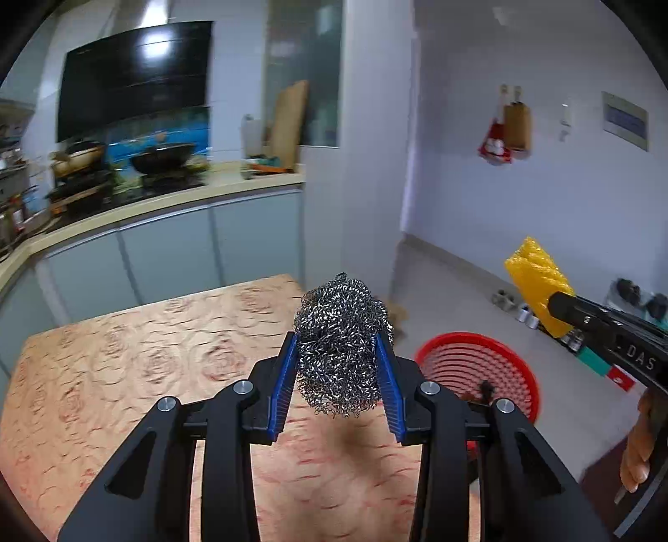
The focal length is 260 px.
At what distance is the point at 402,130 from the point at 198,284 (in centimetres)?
98.7

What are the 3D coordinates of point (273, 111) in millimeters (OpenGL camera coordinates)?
(-294, 807, -1041)

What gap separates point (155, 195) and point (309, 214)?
62.4cm

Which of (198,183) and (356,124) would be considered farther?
(198,183)

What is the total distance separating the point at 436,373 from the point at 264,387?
1.308ft

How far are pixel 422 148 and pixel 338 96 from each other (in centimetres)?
159.9

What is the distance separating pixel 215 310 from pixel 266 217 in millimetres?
671

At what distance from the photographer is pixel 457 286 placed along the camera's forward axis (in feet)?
5.848

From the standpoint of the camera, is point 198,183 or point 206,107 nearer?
point 198,183

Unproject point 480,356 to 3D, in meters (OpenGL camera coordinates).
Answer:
(0.246, -0.133, -0.368)

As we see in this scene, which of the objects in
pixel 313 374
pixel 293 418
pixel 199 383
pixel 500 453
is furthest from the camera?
pixel 199 383

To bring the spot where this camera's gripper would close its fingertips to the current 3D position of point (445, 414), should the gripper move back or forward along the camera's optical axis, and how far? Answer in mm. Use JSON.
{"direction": "back", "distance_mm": 69}

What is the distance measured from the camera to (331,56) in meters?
0.644

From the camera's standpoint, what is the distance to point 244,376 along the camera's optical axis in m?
0.285

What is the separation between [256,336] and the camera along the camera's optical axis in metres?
0.349

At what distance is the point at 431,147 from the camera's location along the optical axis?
1.893 m

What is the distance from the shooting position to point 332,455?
207 mm

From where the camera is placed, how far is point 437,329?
137.6 centimetres

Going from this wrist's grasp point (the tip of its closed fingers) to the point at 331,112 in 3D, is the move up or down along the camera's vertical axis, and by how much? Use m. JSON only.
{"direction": "up", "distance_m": 0.599}

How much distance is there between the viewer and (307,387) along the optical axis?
112mm

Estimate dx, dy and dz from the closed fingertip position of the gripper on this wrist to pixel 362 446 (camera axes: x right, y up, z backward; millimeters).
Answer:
(29, -134, -85)

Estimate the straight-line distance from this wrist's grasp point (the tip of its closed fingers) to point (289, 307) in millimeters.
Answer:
291

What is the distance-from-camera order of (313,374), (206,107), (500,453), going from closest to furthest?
1. (500,453)
2. (313,374)
3. (206,107)

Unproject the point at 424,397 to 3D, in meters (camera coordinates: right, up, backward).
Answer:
(0.028, -0.038, -0.071)

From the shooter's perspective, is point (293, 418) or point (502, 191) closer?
point (293, 418)

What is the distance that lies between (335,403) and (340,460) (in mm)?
153

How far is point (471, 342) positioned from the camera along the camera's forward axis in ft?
1.211
